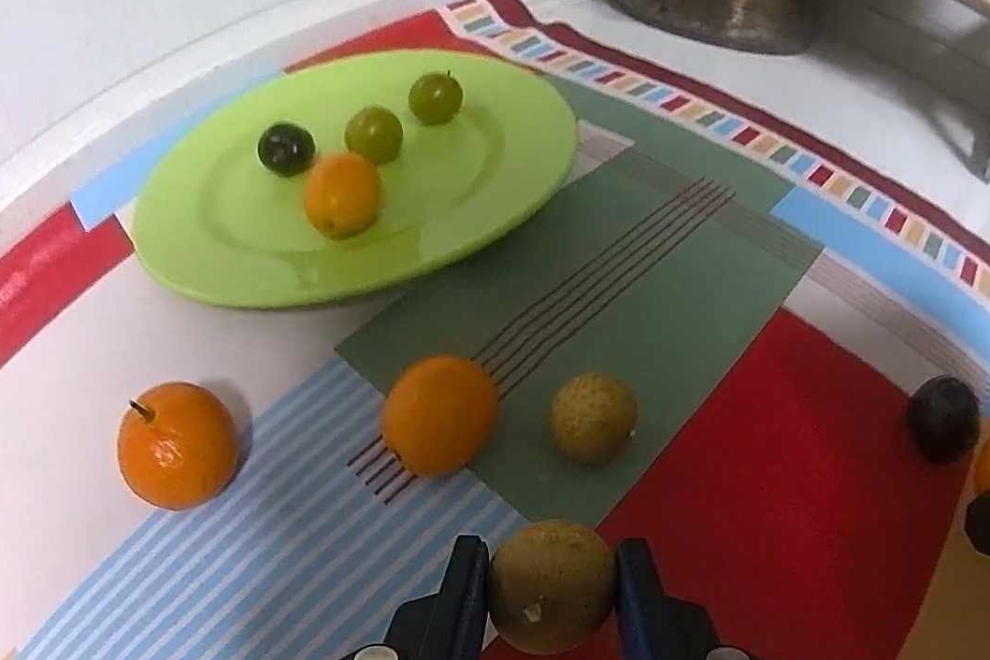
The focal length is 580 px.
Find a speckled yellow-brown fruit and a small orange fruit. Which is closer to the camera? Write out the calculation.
Speckled yellow-brown fruit: at (554, 568), depth ≈ 10.2 cm
Small orange fruit: at (440, 412), depth ≈ 15.1 cm
Compare the depths: 10.2 < 15.1
Closer: speckled yellow-brown fruit
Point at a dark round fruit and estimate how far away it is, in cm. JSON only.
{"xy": [943, 421], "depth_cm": 16.3}
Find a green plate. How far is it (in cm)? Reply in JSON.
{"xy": [222, 231], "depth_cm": 21.7}
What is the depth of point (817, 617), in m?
0.146
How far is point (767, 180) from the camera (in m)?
0.263
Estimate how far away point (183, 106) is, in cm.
25.5
